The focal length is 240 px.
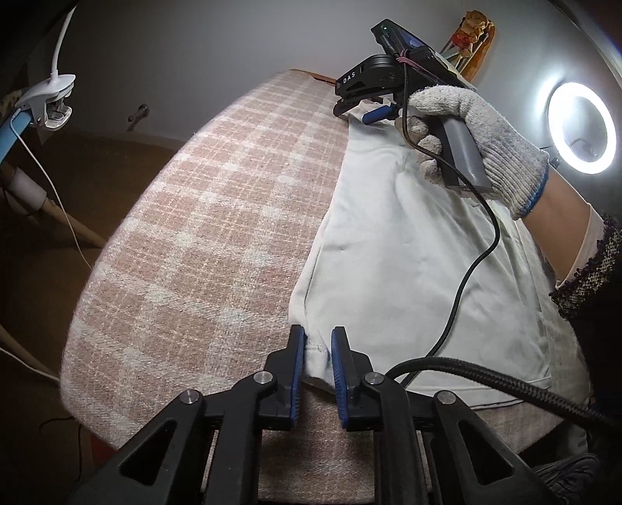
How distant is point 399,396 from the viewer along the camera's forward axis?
0.07 meters

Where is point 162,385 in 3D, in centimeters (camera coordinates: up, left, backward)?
(-5.9, 7.5, -9.1)

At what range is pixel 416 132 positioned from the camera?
16.9cm

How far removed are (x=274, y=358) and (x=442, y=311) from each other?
0.13m

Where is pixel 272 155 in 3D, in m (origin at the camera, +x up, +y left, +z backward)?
(0.099, 0.036, -0.193)

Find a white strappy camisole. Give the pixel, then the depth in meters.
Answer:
(408, 249), 0.176 meters

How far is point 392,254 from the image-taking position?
0.17 m

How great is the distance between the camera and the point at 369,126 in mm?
277

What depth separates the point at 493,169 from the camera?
0.11 metres

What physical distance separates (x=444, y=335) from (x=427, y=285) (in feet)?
0.13

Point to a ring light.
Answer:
[581,128]

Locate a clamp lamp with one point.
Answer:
(49, 99)

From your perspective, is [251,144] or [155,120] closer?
[251,144]

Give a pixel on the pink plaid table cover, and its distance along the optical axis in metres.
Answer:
(218, 218), 0.147 metres

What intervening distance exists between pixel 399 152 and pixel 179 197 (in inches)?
9.32

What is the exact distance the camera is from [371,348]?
13.0 centimetres

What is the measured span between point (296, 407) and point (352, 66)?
0.58 m

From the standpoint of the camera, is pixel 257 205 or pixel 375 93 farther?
pixel 375 93

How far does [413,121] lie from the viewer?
0.17m

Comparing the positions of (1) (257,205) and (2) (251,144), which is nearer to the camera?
(1) (257,205)

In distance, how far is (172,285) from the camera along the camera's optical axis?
117mm
